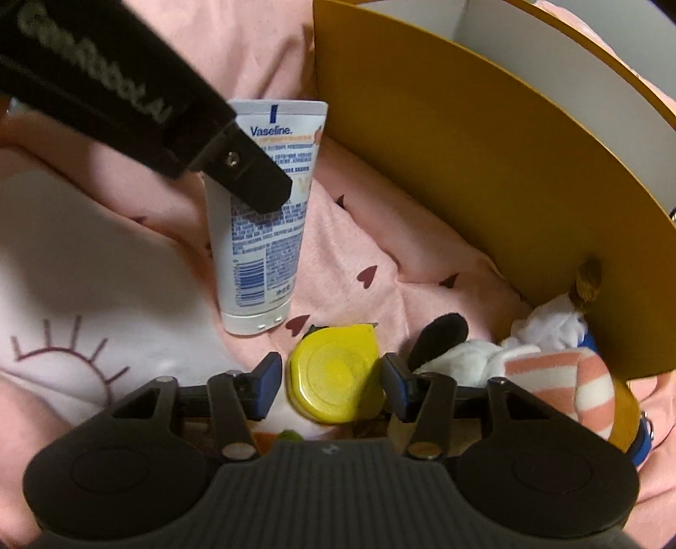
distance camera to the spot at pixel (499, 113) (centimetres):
11.1
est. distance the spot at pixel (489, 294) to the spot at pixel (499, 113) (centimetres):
11.2
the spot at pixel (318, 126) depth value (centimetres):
10.6
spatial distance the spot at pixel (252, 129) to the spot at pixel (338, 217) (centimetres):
10.6
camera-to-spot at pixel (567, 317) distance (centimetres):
12.8
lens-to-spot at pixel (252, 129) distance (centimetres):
9.4
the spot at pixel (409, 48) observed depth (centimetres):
11.8
